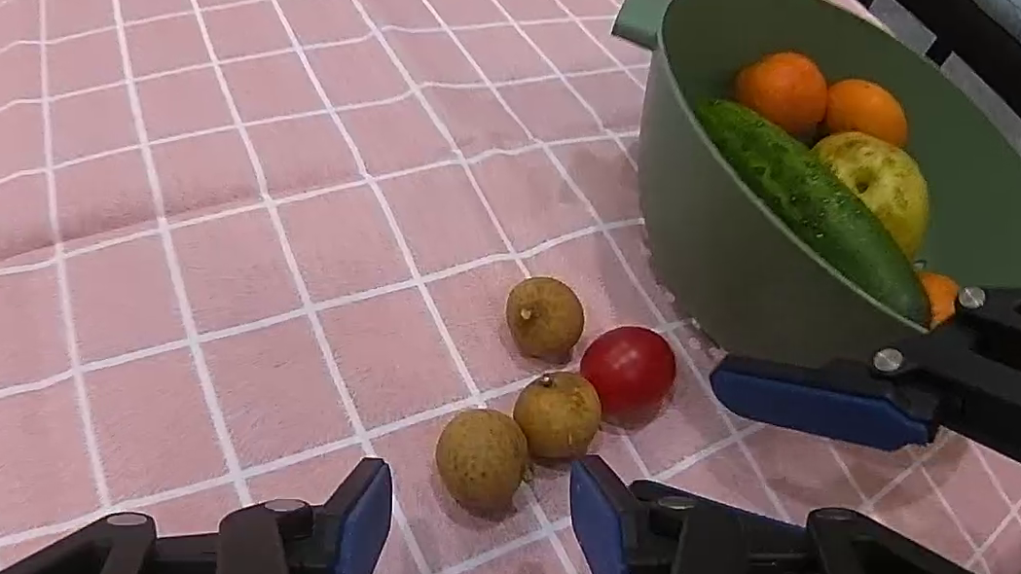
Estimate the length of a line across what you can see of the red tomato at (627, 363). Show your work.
True size ≈ 2.8 cm
Edges: (609, 332), (653, 407)
Apparent size = √((653 − 609)² + (407 − 332)²) = 87 px
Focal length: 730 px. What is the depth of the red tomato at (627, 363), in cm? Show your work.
Depth = focal length × true size / apparent size = 730 × 2.8 / 87 = 23.5 cm
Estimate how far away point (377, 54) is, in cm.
32.2
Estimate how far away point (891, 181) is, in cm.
24.8
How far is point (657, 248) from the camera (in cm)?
25.1
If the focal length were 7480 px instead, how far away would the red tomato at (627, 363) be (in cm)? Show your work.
Depth = focal length × true size / apparent size = 7480 × 2.8 / 87 = 240.7 cm
